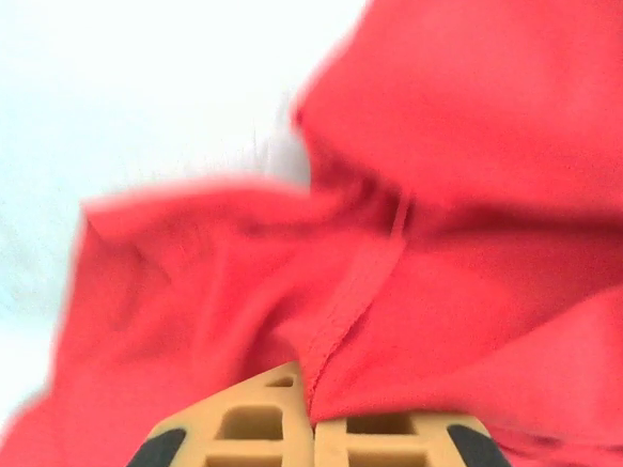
Can you tell how much farther the camera is from the surface at <214, 90> than from the surface at <485, 108>?
1) 3cm 2) 7cm
1)
Would the surface at <106, 148> be more than 33cm from the camera in this shot?
1) Yes 2) No
2)
How far is the surface at <9, 205> from me, looking through this camera?
1) 25cm 2) 16cm
2)
Give me the depth of the surface at <229, 207>.
1) 14cm 2) 28cm
1)
What's the camera's distance to the surface at <143, 356>?
1) 33cm 2) 15cm 3) 50cm 4) 22cm
2)
Does the surface at <332, 204> sit beyond the 30cm mark from the camera?
1) Yes 2) No
2)
